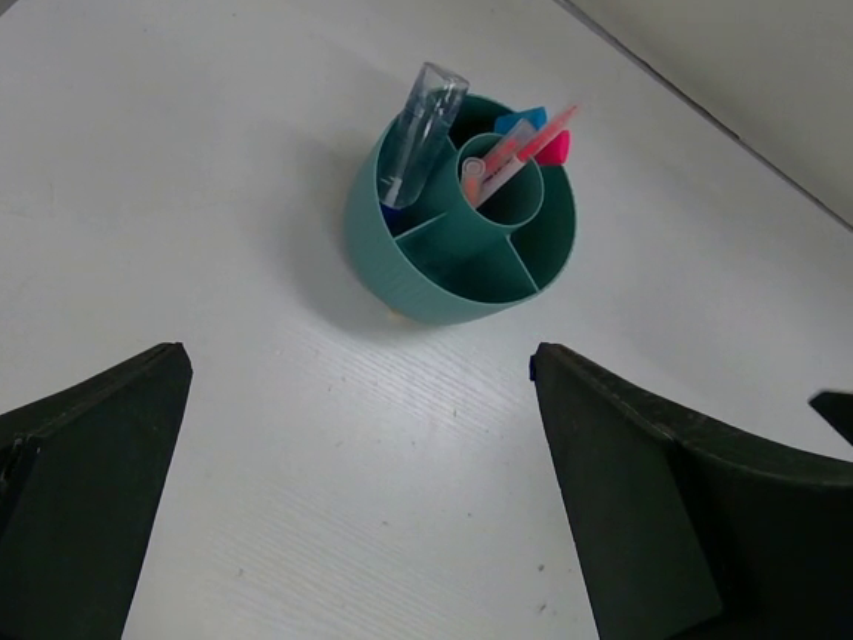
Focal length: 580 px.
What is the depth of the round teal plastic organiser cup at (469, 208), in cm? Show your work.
Actual size ≈ 16.2 cm
Endpoints: (348, 253), (565, 173)
Size in the image = √((565 − 348)² + (253 − 173)²) = 231 px
Distance from the camera = focal length × actual size / size in the image = 580 × 16.2 / 231 = 40.7 cm
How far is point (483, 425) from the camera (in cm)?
43.7
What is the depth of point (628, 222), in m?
0.536
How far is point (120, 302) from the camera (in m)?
0.373
